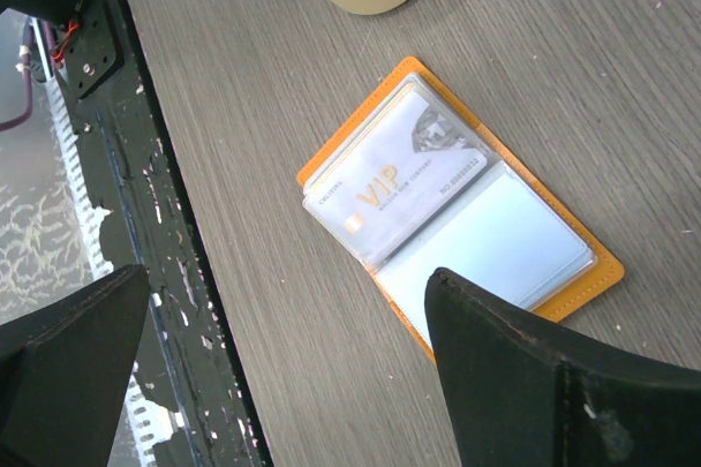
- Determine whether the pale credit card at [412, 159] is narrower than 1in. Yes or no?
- No
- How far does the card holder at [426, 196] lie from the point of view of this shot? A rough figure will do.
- Roughly 10in
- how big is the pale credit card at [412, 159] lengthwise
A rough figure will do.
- Roughly 4in
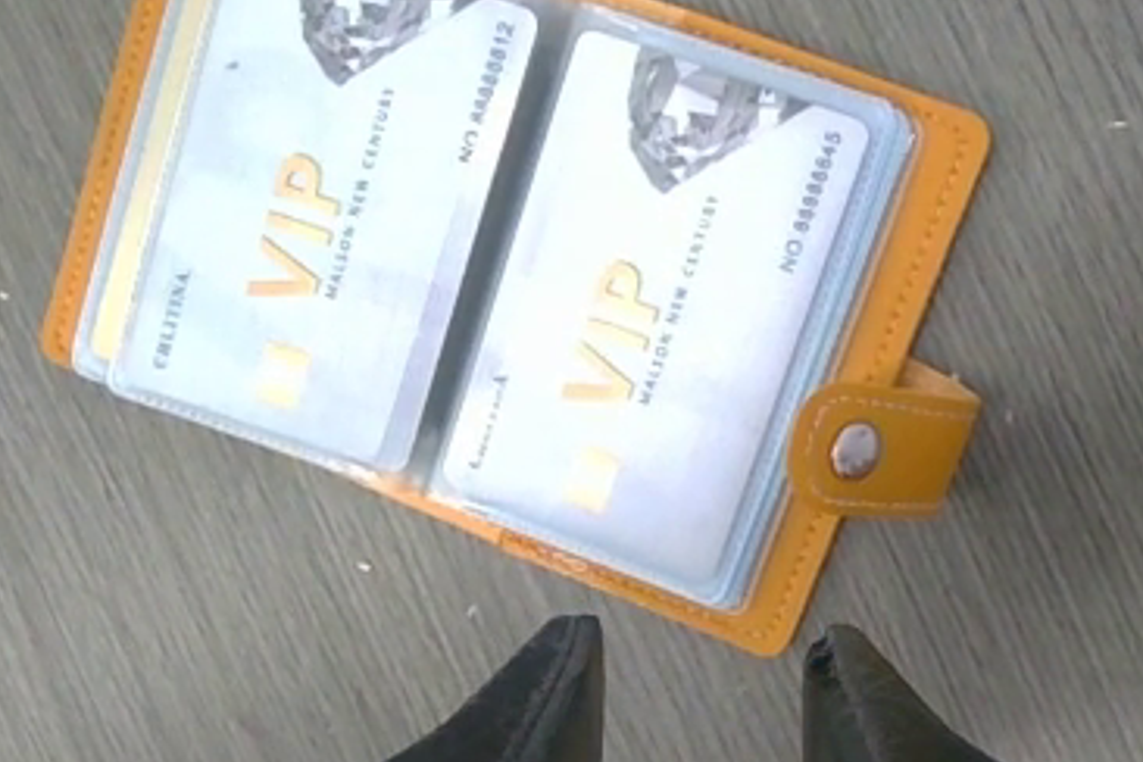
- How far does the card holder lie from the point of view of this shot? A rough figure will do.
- Roughly 9in
